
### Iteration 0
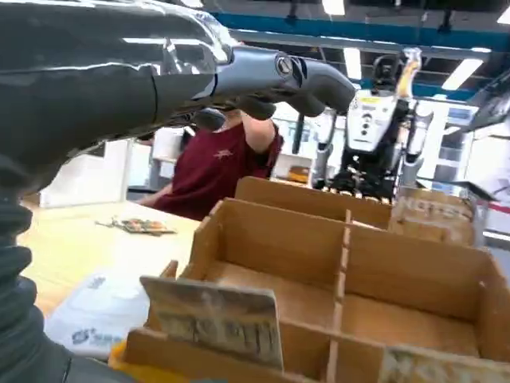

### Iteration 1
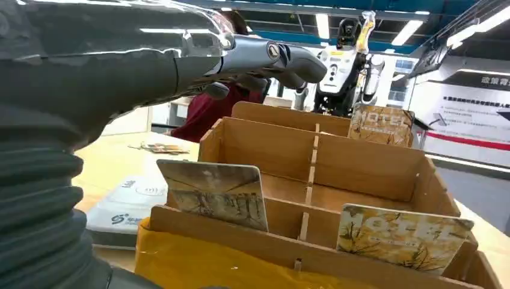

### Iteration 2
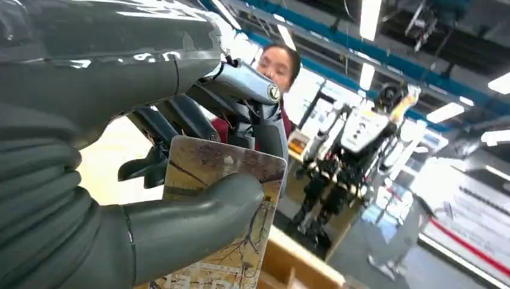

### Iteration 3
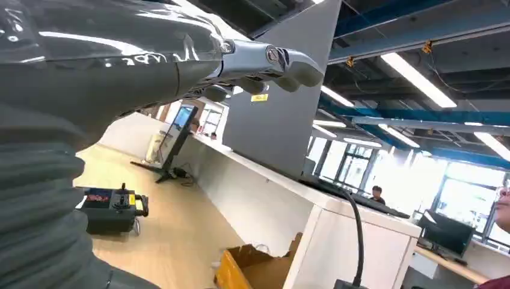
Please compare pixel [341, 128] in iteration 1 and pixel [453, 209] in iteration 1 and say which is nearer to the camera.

Pixel [453, 209] in iteration 1

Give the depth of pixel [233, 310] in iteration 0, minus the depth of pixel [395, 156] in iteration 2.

-1.711 metres

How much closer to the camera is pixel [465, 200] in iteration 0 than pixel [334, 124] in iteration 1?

0.037 metres

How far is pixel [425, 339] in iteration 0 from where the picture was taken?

0.207 metres

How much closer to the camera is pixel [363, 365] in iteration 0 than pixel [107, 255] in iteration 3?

0.362 metres

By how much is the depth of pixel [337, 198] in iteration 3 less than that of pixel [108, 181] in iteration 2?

0.080 metres

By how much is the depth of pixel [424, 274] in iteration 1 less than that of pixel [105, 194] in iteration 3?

0.498 metres

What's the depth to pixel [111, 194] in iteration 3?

0.632 metres

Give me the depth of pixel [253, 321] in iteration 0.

0.130 metres

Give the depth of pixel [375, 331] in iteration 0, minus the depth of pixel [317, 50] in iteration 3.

-0.179 metres

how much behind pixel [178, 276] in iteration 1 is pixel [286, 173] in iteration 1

0.108 metres

